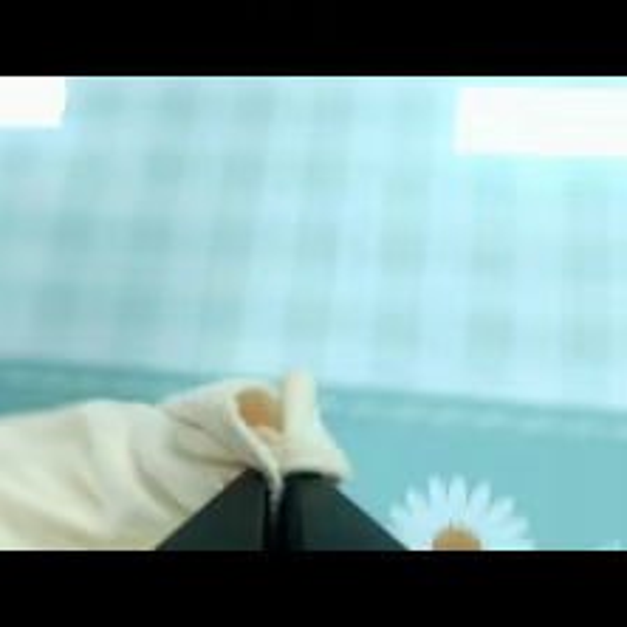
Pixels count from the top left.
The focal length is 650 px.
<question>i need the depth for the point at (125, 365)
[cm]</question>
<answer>I'd estimate 57.5 centimeters.</answer>
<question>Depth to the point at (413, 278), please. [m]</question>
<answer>The point at (413, 278) sits about 0.594 meters away.</answer>
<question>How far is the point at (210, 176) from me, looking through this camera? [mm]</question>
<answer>About 634 millimeters.</answer>
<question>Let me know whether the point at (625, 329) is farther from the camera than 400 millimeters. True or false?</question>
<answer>true</answer>
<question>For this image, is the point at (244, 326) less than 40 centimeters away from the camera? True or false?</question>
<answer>false</answer>
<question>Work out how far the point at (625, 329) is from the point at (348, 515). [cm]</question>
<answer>Close to 49.8 centimeters.</answer>
